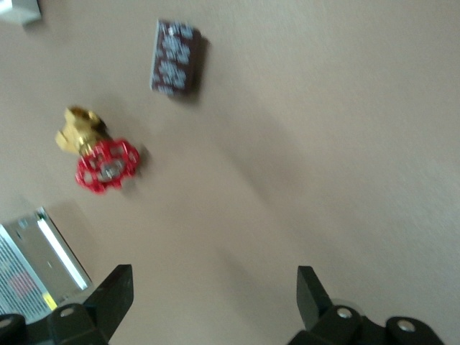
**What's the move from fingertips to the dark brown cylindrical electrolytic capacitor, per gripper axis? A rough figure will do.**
0.03 m to the left, then 0.15 m up, then 0.03 m forward.

